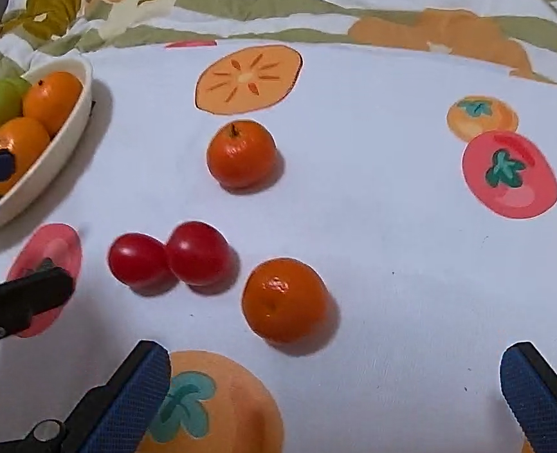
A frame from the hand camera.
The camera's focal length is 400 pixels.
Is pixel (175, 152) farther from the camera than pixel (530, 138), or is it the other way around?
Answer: Pixel (175, 152)
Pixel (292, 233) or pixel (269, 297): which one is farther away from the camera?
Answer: Pixel (292, 233)
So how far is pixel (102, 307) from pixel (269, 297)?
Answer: Approx. 11.2 centimeters
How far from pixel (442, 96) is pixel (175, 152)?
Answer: Approx. 18.0 centimeters
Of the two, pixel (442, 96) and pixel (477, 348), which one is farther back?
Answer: Pixel (442, 96)
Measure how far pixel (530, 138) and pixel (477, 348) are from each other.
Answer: Approx. 13.6 centimeters
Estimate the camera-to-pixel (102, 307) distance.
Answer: Approx. 20.7 centimeters
